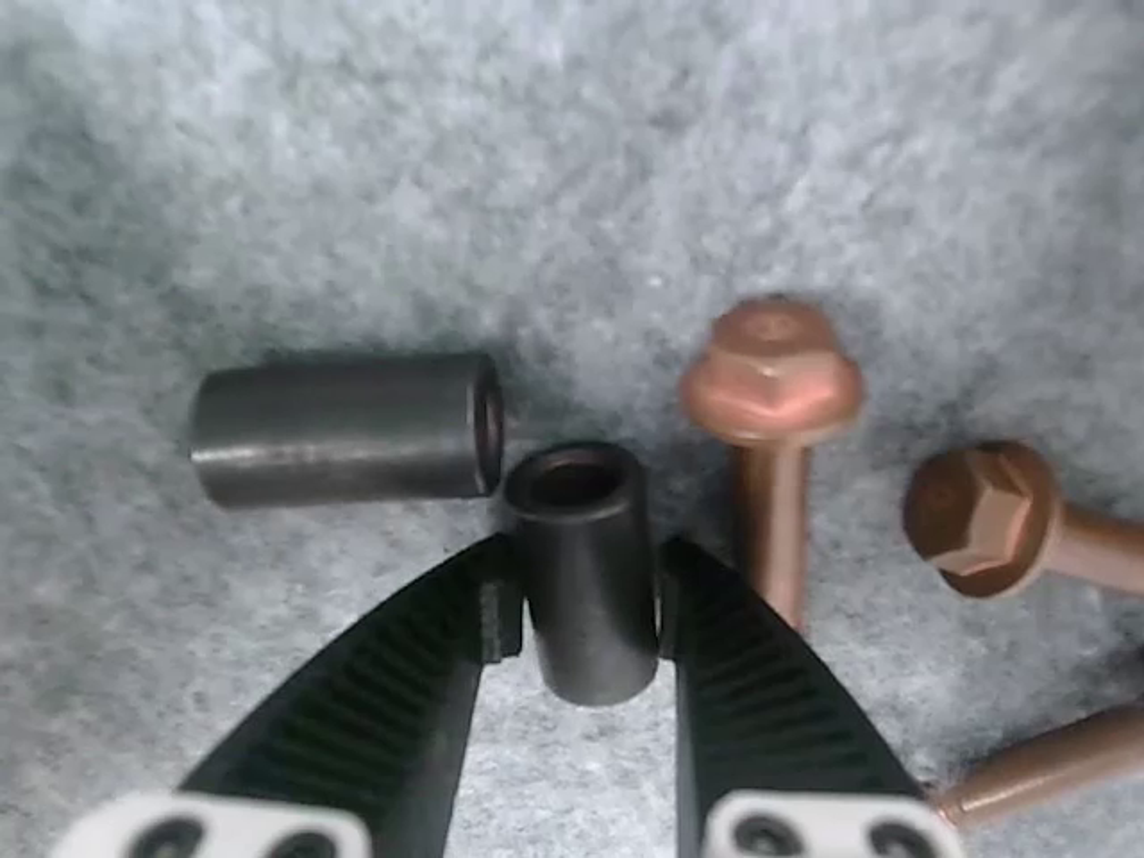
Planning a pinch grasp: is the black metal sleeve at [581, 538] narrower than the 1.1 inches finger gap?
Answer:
Yes
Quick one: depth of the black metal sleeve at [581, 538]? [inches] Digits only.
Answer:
4
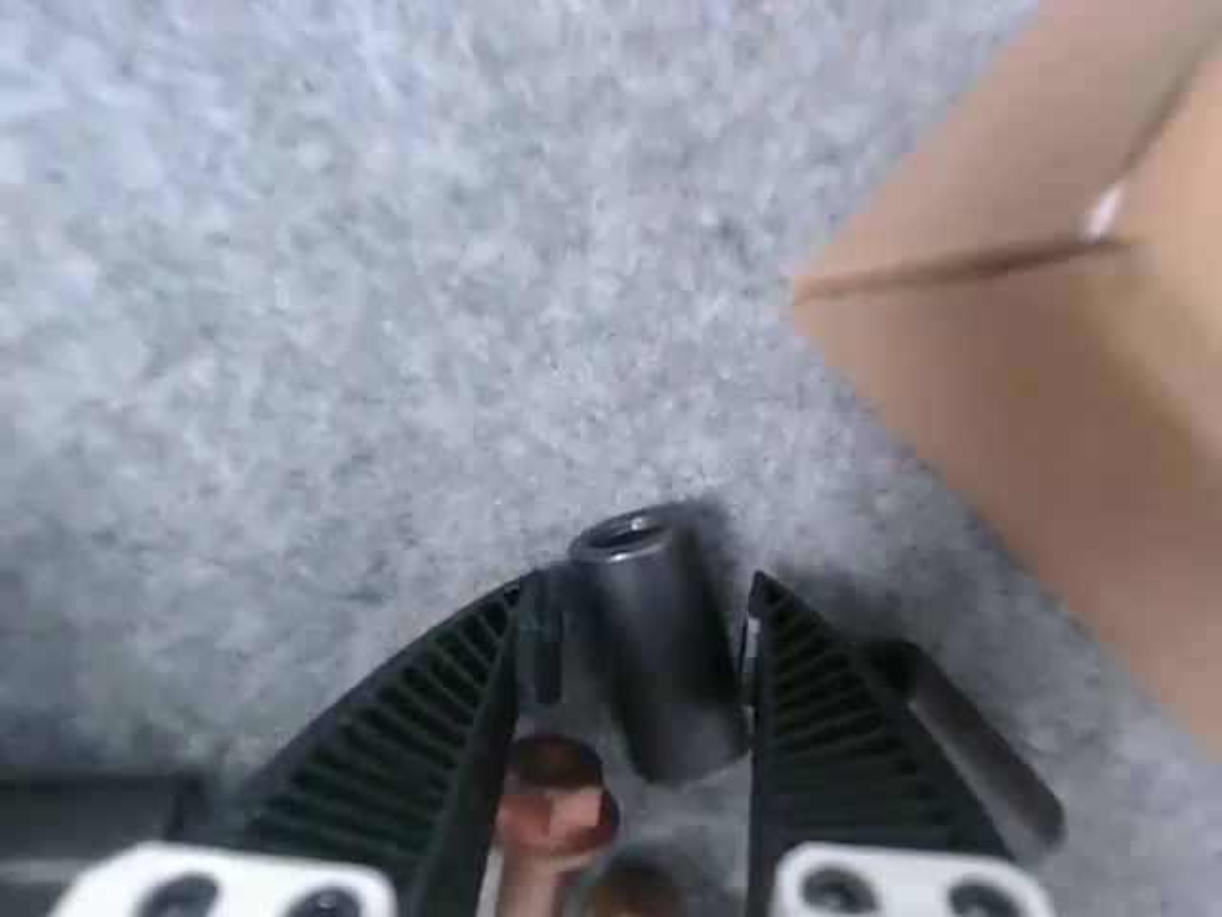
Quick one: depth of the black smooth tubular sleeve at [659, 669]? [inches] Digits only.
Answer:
4
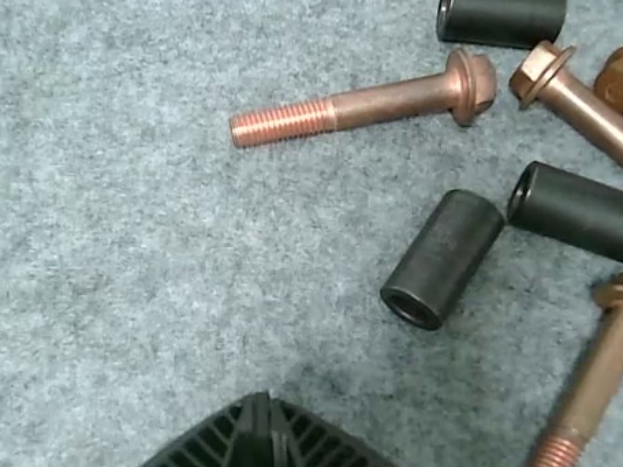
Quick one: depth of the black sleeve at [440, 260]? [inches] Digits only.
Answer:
6
